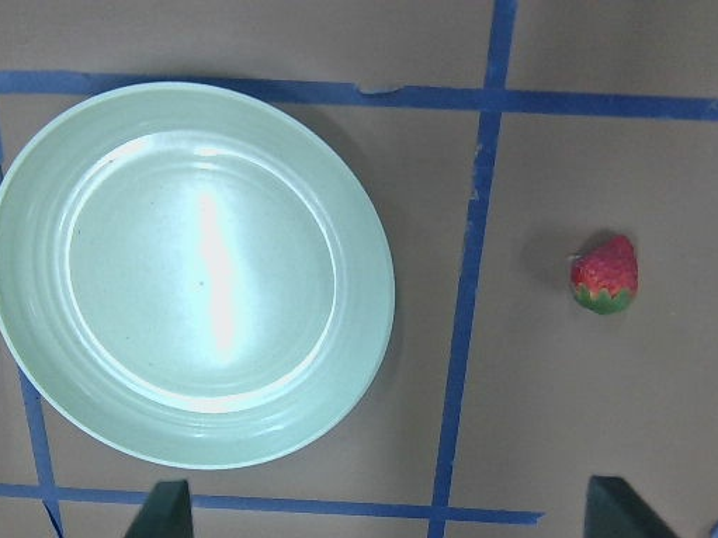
- the plate near (190, 270), width
- Something like 20 centimetres.
- From this vantage point, how far off is the plate near (190, 270)?
- The plate near (190, 270) sits about 33 centimetres away.
